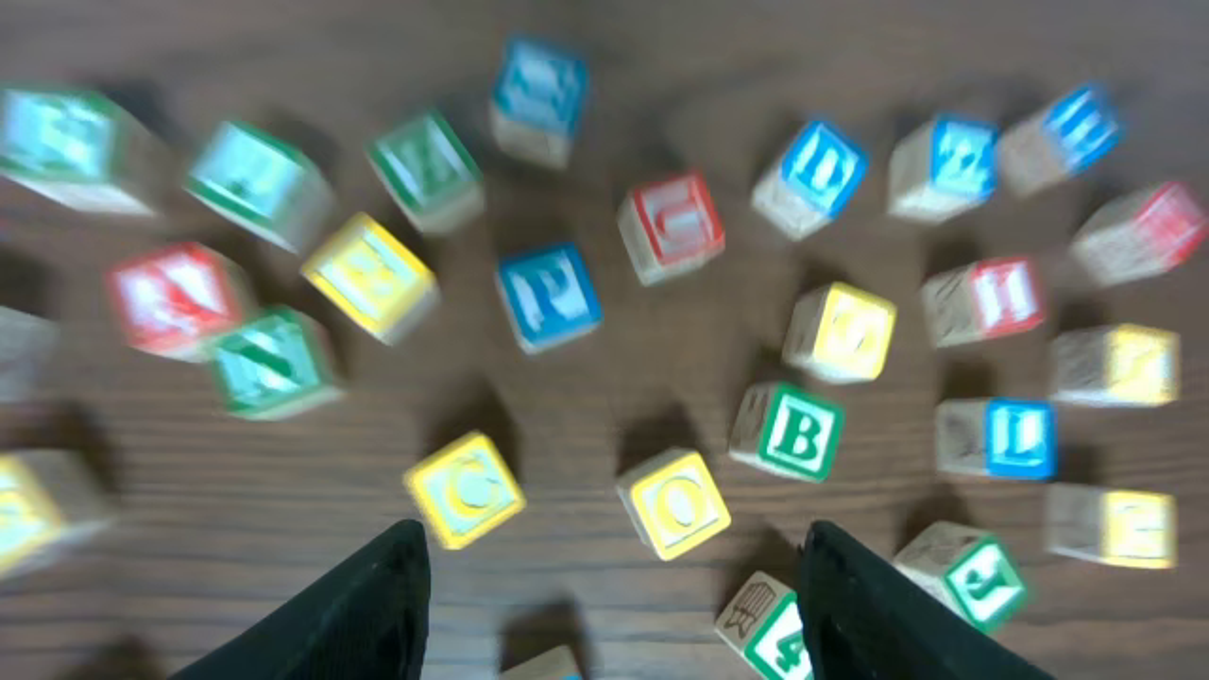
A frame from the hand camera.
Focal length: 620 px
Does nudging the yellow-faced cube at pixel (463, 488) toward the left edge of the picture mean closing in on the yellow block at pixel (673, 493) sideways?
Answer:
no
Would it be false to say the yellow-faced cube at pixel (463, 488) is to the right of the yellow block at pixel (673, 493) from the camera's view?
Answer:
yes
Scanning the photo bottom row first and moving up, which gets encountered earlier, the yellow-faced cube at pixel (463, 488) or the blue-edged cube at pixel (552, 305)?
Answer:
the yellow-faced cube
